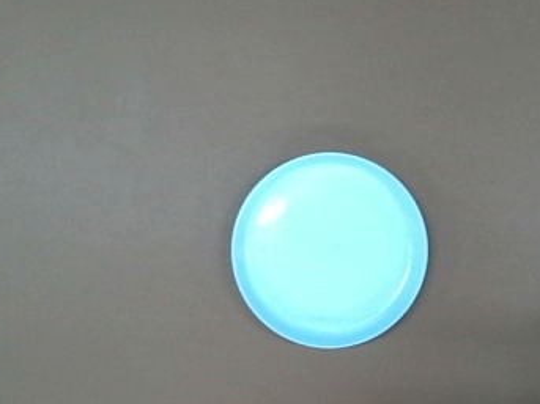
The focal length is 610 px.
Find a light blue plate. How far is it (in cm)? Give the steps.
Position in the image: (329, 250)
Opposite edges: (232, 250), (427, 250)
Size in pixels = 427 - 232 = 195 px
Real size ~ 18.6 cm
Depth = focal length * real size / size in pixels = 610 * 18.6 / 195 = 58.2 cm
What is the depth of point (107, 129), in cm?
59.1
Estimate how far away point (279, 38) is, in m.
0.585
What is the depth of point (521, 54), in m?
0.586
